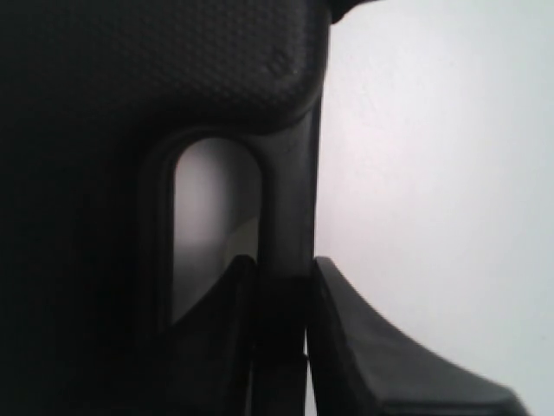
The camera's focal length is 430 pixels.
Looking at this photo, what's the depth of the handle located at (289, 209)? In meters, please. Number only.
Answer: 0.101
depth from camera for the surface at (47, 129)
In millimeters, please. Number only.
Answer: 89
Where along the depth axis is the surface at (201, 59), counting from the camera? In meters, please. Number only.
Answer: 0.087
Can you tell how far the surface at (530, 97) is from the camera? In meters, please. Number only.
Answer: 0.143
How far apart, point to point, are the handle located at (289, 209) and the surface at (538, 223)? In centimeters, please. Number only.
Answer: 10.2
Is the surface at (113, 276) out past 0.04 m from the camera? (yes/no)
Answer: yes
